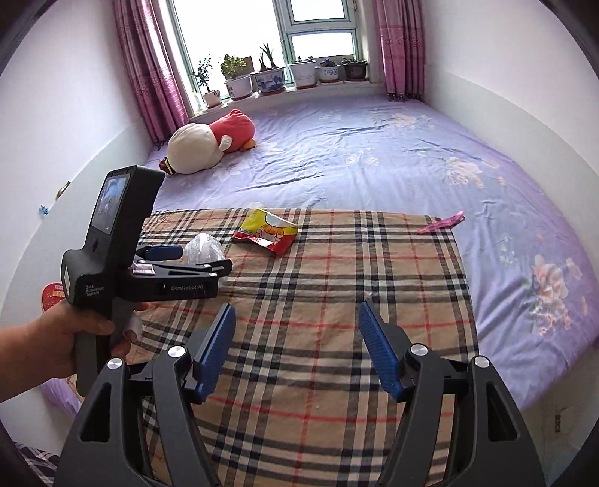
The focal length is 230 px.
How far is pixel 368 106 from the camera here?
130.7cm

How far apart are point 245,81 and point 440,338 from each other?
1782 mm

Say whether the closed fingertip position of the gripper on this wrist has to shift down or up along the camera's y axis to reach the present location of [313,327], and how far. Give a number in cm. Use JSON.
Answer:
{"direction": "down", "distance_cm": 3.7}

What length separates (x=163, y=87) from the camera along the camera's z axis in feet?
3.662

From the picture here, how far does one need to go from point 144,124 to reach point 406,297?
188.6 centimetres

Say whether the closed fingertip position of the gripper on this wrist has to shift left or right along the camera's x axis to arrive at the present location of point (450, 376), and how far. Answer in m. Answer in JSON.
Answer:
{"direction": "right", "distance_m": 0.056}

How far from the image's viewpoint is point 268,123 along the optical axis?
4.331 ft

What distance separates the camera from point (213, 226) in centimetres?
34.8

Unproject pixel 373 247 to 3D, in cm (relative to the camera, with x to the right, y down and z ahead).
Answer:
(8.7, 0.0, 26.2)

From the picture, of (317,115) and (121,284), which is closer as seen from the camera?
(121,284)

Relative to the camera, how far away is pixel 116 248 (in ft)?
0.404

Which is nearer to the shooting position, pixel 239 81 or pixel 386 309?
pixel 386 309

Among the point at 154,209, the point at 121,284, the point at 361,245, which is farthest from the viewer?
the point at 154,209

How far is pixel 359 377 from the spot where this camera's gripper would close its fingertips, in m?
0.091

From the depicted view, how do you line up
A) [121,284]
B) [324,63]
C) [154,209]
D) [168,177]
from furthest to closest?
1. [324,63]
2. [168,177]
3. [154,209]
4. [121,284]

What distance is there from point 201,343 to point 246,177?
0.919m

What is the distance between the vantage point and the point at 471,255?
49.5 centimetres

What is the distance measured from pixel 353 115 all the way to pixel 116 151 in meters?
1.507

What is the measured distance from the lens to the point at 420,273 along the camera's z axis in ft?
0.732

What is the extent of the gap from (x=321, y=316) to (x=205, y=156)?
3.435 feet

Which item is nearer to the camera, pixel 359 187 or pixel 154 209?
pixel 359 187

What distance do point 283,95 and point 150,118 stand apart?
0.999 meters

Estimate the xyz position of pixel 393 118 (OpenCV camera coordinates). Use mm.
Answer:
(576, -785, 1166)

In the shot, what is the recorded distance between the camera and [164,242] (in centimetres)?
34.1

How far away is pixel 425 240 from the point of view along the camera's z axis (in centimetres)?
25.6

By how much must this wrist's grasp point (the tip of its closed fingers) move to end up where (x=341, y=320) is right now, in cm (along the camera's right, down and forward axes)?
(3.8, 3.2, 7.4)

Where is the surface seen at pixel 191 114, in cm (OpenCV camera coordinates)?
(-84.0, -102.7, 143.9)
